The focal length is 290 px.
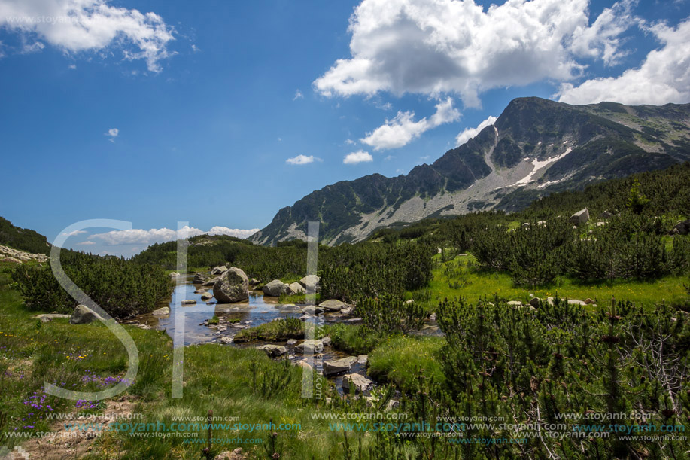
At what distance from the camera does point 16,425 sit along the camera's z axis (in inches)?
134

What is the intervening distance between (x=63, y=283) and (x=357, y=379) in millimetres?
18712

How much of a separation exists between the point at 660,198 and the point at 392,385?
30.2 metres

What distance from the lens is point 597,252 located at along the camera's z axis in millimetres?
15680

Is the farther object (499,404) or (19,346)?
(19,346)

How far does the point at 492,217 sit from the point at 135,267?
42.7 meters

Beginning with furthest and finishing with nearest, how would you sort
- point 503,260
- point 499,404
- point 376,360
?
point 503,260 → point 376,360 → point 499,404

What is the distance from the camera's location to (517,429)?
10.4ft

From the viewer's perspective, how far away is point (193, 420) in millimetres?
4270

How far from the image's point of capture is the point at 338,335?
14.1 m

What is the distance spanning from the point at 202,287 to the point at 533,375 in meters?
35.4

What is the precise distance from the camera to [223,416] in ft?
15.4

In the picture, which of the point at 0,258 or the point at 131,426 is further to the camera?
the point at 0,258

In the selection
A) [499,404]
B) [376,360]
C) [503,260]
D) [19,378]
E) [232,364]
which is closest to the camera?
[499,404]

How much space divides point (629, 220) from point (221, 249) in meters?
61.1

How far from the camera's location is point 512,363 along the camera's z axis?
622 centimetres

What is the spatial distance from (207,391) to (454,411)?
4.74m

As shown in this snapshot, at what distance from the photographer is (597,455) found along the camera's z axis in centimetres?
278

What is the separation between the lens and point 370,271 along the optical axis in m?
23.1

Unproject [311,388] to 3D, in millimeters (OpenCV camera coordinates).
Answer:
(-860, 4105, 7469)

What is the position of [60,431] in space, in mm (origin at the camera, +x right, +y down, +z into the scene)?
(-3636, 2568, 3676)

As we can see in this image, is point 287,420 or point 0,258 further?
point 0,258

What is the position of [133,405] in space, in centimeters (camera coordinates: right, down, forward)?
(-350, 290, 475)
